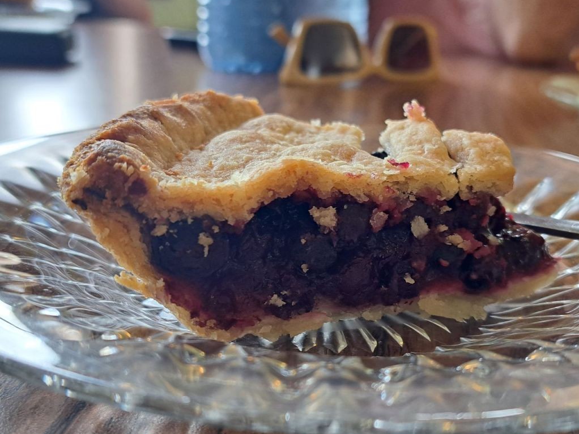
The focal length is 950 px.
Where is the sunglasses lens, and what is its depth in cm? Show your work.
Position in the image: (330, 50)
Edge pixels: (300, 59), (358, 43)
Apparent size = √((358 − 300)² + (59 − 43)²) = 60 px
Real size ≈ 5.4 cm
Distance = focal length × real size / apparent size = 950 × 5.4 / 60 = 85.5 cm
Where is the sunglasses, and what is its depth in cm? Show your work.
Position in the image: (352, 56)
Edge pixels: (285, 52), (438, 50)
Apparent size = √((438 − 285)² + (52 − 50)²) = 153 px
Real size ≈ 13.9 cm
Distance = focal length × real size / apparent size = 950 × 13.9 / 153 = 86.3 cm
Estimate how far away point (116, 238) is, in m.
0.371
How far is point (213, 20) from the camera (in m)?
0.897
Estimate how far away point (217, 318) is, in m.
0.387
